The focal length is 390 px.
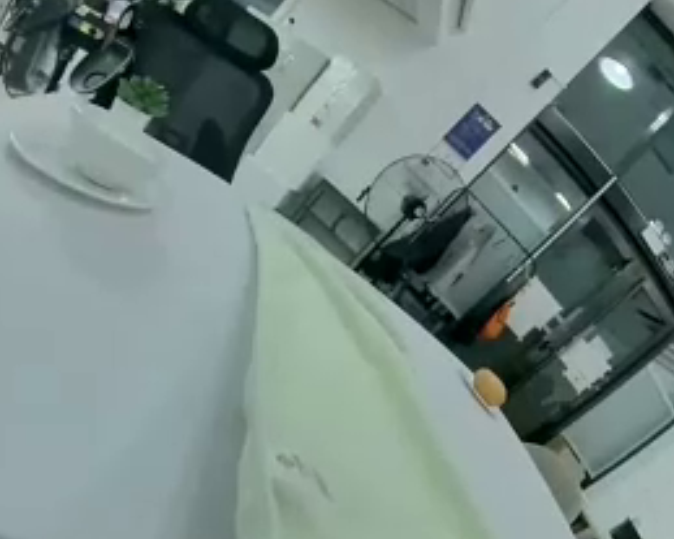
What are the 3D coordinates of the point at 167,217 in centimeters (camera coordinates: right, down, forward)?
(-16.5, -5.9, 38.1)

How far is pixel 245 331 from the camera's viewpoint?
303 millimetres

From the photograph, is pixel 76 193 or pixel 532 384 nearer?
pixel 76 193

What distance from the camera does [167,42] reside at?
3.391ft

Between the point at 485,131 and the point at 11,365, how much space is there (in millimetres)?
3976

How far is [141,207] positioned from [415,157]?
347.9 centimetres

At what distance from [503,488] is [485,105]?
370.8 cm

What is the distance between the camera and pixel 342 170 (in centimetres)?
371.1

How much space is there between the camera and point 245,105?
1314 millimetres

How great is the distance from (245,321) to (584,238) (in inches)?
168.55

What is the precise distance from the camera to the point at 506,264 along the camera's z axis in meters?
3.87

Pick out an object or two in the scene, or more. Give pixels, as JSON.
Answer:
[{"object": "towel", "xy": [386, 438]}]

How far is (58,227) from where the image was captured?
0.762 feet

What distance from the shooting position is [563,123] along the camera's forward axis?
3696mm

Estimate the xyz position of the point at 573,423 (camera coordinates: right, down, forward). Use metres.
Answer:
(2.658, 1.487, 3.892)

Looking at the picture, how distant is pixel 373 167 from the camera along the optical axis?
12.116 ft

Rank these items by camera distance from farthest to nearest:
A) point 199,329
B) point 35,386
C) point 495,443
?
point 495,443, point 199,329, point 35,386

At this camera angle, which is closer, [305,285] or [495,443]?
[305,285]
